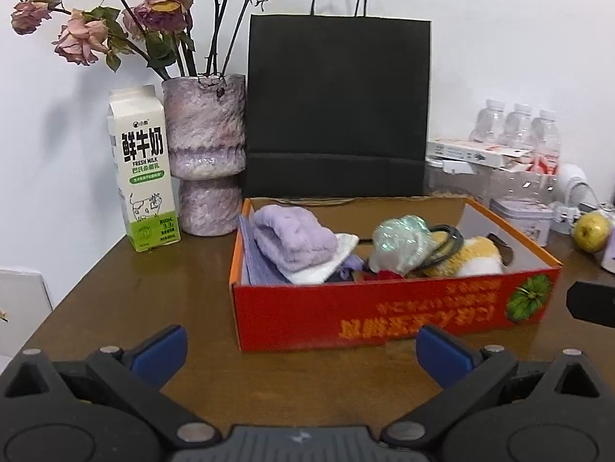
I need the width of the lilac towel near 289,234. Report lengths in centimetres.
8.3 centimetres
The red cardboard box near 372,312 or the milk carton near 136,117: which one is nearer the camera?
the red cardboard box
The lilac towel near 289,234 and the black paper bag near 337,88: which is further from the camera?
the black paper bag
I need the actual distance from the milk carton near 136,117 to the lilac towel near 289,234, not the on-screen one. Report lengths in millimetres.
276 millimetres
